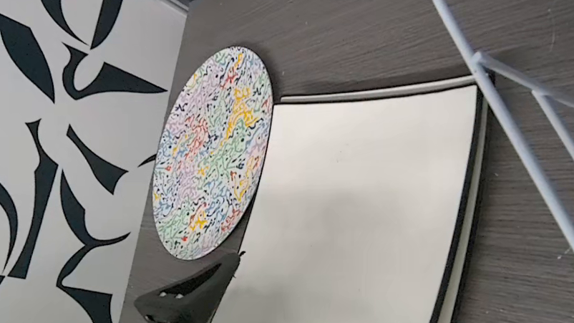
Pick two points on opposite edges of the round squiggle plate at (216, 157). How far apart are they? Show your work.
Real size ≈ 25.5 cm
Edge pixels: (183, 260), (239, 47)
Size in the image = √((239 − 183)² + (260 − 47)²) = 220 px
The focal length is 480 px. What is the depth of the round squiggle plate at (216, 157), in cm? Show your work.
Depth = focal length × real size / size in the image = 480 × 25.5 / 220 = 55.6 cm
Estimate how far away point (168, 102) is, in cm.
75.1
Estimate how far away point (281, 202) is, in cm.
43.1
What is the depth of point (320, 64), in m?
0.484
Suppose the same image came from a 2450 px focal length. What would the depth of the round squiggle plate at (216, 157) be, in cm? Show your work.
Depth = focal length × real size / size in the image = 2450 × 25.5 / 220 = 284.0 cm
